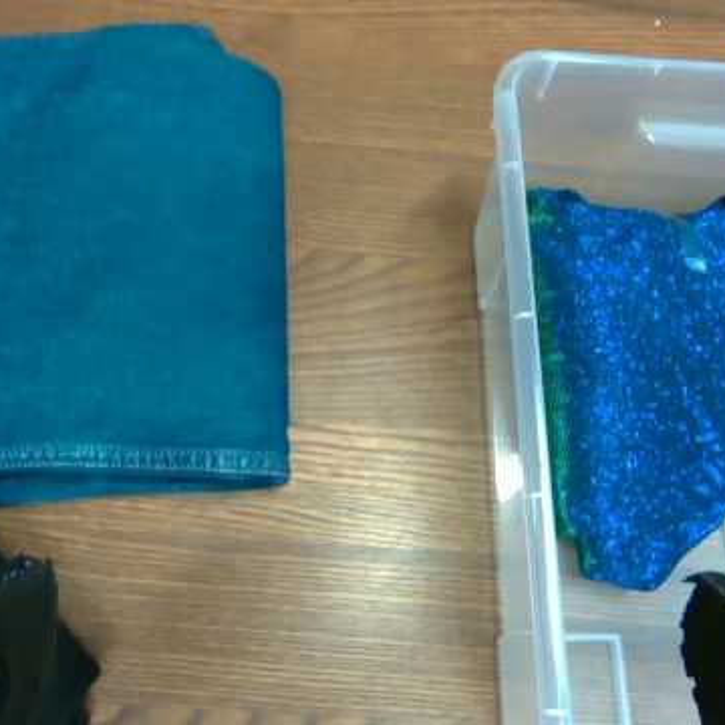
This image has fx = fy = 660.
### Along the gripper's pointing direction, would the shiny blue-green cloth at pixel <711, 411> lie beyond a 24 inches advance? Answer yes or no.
No.

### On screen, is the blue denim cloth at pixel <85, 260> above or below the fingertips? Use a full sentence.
In the frame, the blue denim cloth at pixel <85, 260> is above the fingertips.

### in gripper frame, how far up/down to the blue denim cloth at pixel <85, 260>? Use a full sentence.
The up/down move of the end effector in its own frame that lines it up with the blue denim cloth at pixel <85, 260> is 1.4 inches down.

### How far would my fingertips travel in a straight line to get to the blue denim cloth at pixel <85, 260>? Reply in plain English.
Distance from the fingertips to the blue denim cloth at pixel <85, 260>: 12.7 inches.

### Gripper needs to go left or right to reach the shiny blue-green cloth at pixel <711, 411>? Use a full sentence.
From the hand's current position, the shiny blue-green cloth at pixel <711, 411> is to the right.

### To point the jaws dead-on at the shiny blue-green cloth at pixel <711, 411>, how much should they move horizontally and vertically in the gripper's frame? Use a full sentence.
To line the gripper up with the shiny blue-green cloth at pixel <711, 411> in its own frame, it should move 7.8 inches to the right and 4.6 inches down.

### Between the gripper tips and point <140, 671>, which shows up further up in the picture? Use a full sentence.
In the picture, the gripper tips appear further up.

